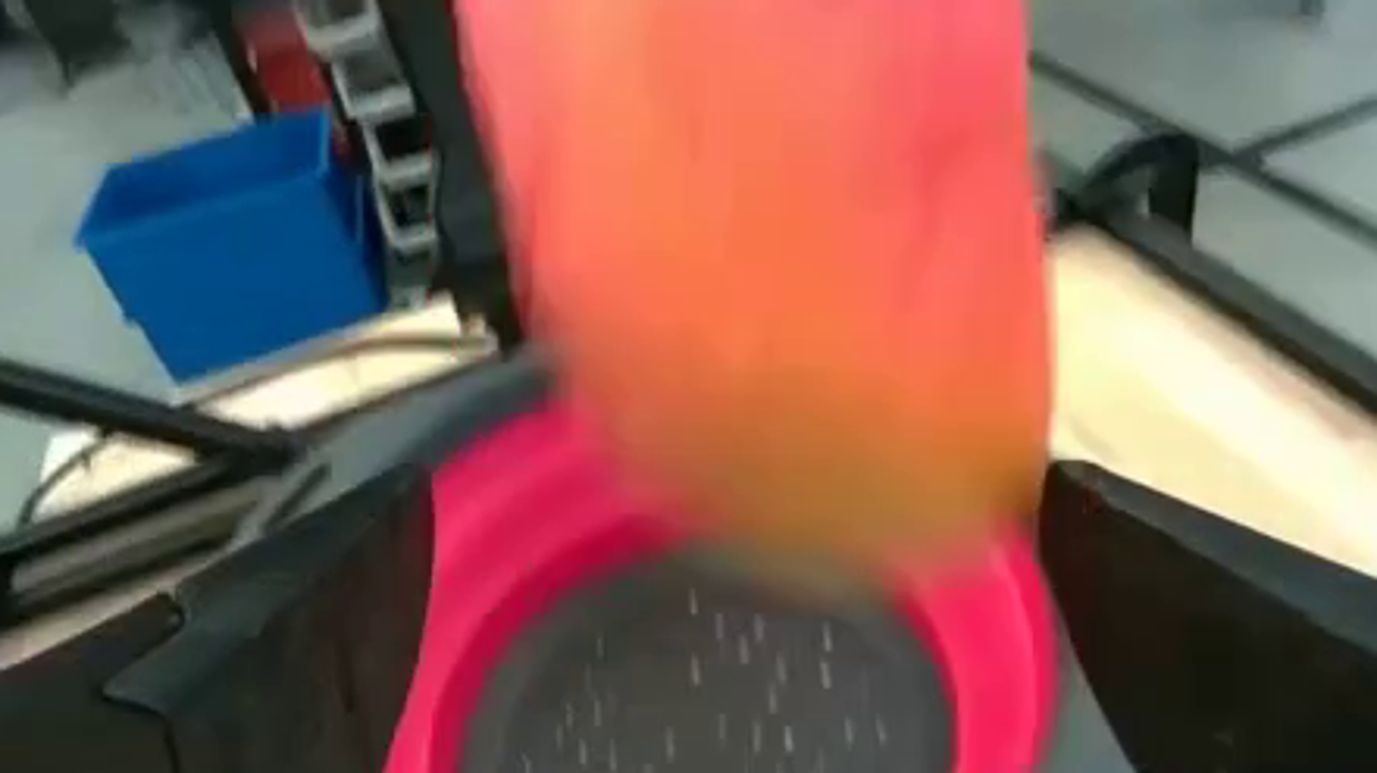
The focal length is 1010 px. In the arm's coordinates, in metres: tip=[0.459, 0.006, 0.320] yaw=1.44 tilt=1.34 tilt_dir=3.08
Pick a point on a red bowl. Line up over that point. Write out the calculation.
Red bowl: pixel (546, 524)
Where the gripper would land: (739, 510)
Offset right in the image ≈ -0.076 m
Offset up in the image ≈ 0.142 m
Image right, in the arm's axes = (cos(yaw), sin(yaw)) = (cos(1.44), sin(1.44)) = (0.130, 0.991)
Image up, in the arm's axes = (-sin(yaw), cos(yaw)) = (-0.991, 0.130)
Move = offset right × image right + offset up × image up = -0.076 × (0.130, 0.991) + 0.142 × (-0.991, 0.130) = (-0.151, -0.057) m
New position = tip + move = (0.459, 0.006) + (-0.151, -0.057) = (0.308, -0.051) m
Distance to move = √((-0.151)² + (-0.057)²) = 0.161 m
Lined up to begin with (within 0.02 m)? 0.161 ≥ 0.02, so no
